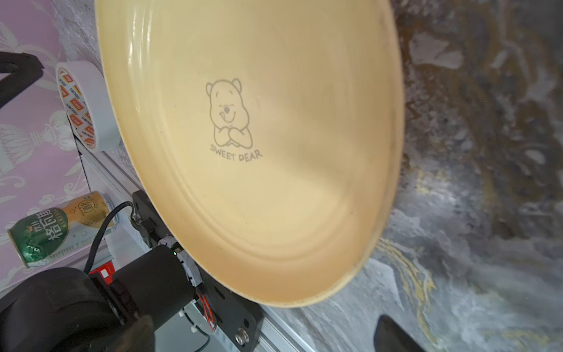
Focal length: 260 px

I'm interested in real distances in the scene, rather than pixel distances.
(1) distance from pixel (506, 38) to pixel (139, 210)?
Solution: ~31.6 centimeters
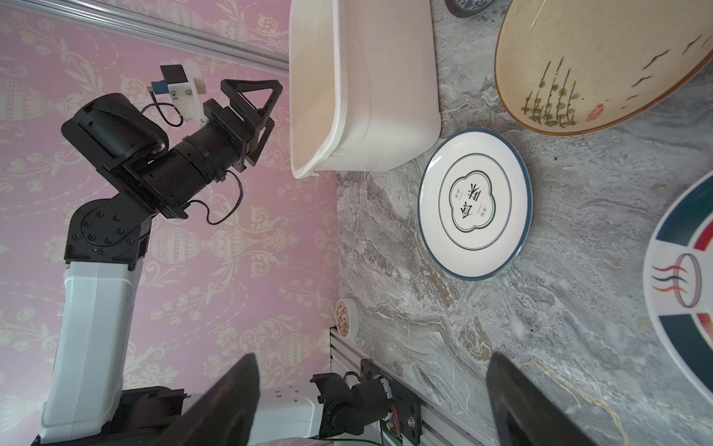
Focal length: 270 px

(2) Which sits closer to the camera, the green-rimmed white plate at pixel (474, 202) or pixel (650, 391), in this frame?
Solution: Pixel (650, 391)
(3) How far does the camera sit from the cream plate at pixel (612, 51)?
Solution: ~21.8 centimeters
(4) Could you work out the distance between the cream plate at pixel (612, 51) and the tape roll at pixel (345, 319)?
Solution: ~63.2 centimeters
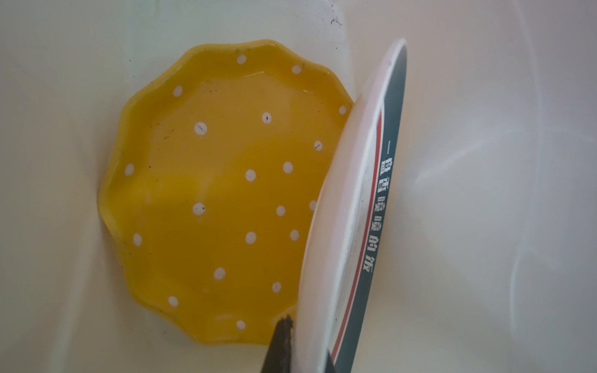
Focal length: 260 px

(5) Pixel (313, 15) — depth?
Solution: ~24.2 centimeters
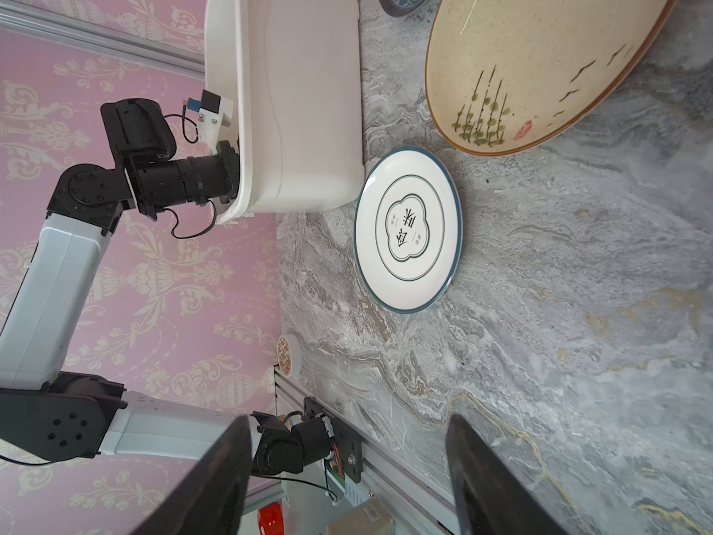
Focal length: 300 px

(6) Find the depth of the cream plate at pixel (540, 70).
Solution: ~23.6 centimeters
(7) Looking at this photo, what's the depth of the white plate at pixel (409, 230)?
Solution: ~36.1 centimeters
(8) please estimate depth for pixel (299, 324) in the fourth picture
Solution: ~66.5 centimeters
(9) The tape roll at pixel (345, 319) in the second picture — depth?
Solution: ~68.2 centimeters
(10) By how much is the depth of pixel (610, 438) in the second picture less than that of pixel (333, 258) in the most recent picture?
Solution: 29.4 centimeters
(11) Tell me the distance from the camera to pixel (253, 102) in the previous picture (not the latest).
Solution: ~19.4 centimeters
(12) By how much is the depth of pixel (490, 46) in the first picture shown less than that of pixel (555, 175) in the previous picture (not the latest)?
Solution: 3.0 centimeters
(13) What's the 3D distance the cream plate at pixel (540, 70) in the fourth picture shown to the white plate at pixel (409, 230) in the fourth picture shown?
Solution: ~17.9 centimeters
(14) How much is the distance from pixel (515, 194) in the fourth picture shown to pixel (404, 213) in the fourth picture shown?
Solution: ~13.2 centimeters
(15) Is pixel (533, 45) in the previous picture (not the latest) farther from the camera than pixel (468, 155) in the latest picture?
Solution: No
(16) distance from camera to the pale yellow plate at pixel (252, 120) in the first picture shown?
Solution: ~13.8 centimeters
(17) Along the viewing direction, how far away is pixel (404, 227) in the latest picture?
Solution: ~36.9 centimeters
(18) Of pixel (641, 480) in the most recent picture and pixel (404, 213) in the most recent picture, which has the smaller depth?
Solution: Pixel (641, 480) in the most recent picture
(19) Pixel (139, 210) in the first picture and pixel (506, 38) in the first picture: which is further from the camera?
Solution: Pixel (139, 210) in the first picture
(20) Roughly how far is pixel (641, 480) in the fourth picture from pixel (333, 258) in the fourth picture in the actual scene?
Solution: ~41.8 centimeters
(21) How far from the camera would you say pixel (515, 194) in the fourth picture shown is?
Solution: ~26.3 centimeters
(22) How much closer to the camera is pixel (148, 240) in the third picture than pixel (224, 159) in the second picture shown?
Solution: 20.4 centimeters
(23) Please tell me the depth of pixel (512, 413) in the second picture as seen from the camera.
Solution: ~8.1 centimeters
